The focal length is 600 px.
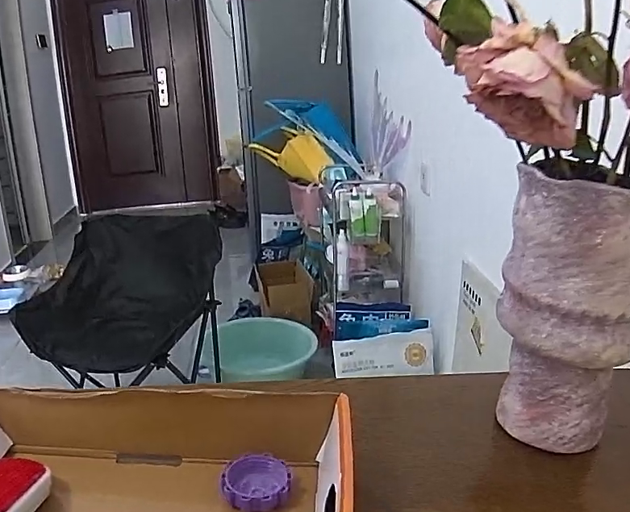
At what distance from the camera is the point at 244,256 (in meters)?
3.422

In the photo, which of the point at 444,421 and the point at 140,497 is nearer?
the point at 140,497

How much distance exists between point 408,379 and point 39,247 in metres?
3.674

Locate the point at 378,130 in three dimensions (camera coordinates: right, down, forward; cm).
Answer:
(26.9, -51.8, 242.0)

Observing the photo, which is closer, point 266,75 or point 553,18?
point 553,18

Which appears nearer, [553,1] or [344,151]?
[553,1]

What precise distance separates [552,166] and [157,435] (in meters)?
0.383

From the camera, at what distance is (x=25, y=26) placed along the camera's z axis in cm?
367.4

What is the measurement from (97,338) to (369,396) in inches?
45.26

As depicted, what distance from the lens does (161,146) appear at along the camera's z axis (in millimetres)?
4620

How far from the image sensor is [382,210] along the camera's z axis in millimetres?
1990

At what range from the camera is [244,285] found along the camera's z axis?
300.4 centimetres

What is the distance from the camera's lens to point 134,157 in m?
4.619

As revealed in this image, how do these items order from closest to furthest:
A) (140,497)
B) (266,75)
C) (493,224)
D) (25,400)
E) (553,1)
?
(140,497), (25,400), (553,1), (493,224), (266,75)

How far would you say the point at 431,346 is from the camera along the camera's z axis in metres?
1.736

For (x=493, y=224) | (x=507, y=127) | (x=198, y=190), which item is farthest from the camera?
(x=198, y=190)

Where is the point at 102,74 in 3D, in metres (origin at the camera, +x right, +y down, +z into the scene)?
(-1.576, -1.492, 4.385)

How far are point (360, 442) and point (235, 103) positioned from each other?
4337 millimetres

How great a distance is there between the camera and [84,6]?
13.781 ft

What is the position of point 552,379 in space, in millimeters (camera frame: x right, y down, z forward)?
(206, 94, 480)

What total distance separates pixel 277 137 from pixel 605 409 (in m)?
2.397

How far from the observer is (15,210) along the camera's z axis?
3530 millimetres

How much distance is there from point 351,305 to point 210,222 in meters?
0.625
